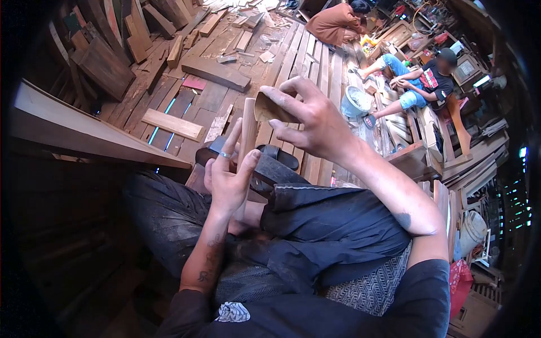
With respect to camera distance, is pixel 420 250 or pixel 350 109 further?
pixel 350 109

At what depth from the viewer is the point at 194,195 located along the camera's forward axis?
18.65 inches

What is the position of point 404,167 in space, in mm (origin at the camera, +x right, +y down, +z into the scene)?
(1158, 3, 1232)

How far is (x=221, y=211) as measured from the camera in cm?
28.5

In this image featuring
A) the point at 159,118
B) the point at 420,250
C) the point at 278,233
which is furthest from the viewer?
the point at 159,118

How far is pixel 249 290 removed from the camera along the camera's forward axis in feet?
0.917

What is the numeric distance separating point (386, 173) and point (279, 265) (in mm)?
277

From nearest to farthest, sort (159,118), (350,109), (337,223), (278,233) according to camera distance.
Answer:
(337,223) < (278,233) < (159,118) < (350,109)

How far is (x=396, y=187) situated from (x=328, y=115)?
0.511 feet

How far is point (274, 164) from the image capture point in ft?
1.370

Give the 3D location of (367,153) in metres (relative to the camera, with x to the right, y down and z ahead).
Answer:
(0.140, -0.022, 0.234)

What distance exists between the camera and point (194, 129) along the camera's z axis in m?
0.973

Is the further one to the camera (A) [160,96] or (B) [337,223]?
(A) [160,96]

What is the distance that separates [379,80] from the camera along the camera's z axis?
69.16 inches

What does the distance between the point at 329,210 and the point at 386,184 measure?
0.496 ft

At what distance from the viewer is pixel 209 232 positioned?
291 mm

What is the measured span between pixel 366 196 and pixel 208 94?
3.873 feet

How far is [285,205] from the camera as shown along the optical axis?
37.7 centimetres

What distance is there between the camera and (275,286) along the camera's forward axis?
0.301m

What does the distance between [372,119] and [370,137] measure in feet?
0.582

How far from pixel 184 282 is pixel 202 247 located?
0.382ft

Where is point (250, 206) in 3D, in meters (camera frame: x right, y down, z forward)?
(-0.065, 0.106, 0.458)

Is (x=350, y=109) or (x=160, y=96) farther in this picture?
(x=350, y=109)
